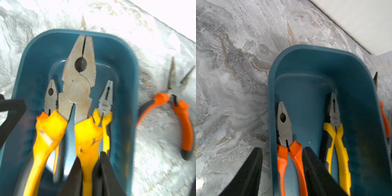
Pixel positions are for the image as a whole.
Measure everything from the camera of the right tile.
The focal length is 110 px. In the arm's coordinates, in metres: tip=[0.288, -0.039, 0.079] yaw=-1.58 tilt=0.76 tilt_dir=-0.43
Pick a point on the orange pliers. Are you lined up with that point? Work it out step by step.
Orange pliers: pixel (284, 125)
Where the gripper would land, going straight down: (265, 139)
Gap right in the image ≈ 0.023 m
Gap up in the image ≈ 0.019 m
Image right, in the arm's axes = (cos(yaw), sin(yaw)) = (cos(-1.58), sin(-1.58)) = (-0.009, -1.000)
Image up, in the arm's axes = (-sin(yaw), cos(yaw)) = (1.000, -0.009)
Move = gap right × image right + gap up × image up = 0.023 × (-0.009, -1.000) + 0.019 × (1.000, -0.009) = (0.019, -0.023) m
Target = tip + move = (0.288, -0.039) + (0.019, -0.023) = (0.307, -0.062) m
Distance to move = √(0.019² + (-0.023)²) = 0.030 m
Lined up (within 0.02 m)? 0.030 ≥ 0.02, so no
